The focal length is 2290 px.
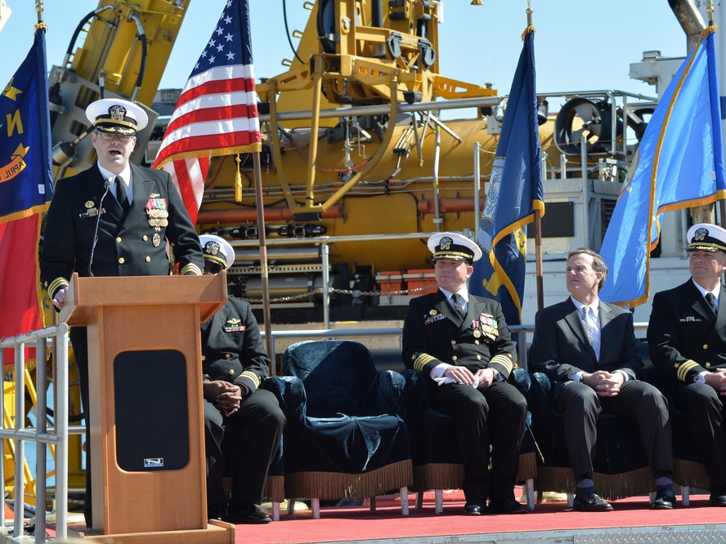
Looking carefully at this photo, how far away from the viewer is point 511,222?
14.5 m

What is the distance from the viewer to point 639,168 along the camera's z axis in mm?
14852

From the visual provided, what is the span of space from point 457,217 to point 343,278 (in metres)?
1.52

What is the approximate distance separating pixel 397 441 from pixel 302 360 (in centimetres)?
123

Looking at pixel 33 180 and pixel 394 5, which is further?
pixel 394 5

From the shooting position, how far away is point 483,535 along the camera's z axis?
883 cm

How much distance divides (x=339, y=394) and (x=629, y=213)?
10.6 feet

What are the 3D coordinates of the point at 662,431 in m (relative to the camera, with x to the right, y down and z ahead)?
(1.48, 0.79, 11.31)

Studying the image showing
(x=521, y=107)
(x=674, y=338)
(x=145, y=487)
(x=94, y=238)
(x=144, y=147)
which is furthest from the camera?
(x=144, y=147)

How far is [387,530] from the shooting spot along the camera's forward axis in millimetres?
9367

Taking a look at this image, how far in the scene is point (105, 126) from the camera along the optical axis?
9414 mm

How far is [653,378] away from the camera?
12.3m

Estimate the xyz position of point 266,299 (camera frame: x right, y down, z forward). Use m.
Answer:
(-0.58, 0.17, 13.91)

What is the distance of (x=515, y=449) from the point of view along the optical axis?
1115cm

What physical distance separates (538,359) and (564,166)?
34.6ft

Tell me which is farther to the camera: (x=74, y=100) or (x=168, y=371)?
(x=74, y=100)

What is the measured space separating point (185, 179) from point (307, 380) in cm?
244

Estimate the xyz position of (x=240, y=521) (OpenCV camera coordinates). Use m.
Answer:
(-0.56, 1.15, 10.54)

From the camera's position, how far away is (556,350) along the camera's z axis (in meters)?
12.1

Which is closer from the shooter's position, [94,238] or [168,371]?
[168,371]

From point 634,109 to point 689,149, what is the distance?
31.1 feet

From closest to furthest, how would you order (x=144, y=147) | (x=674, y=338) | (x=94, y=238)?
(x=94, y=238) < (x=674, y=338) < (x=144, y=147)

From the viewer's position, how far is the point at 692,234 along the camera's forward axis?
41.3 feet
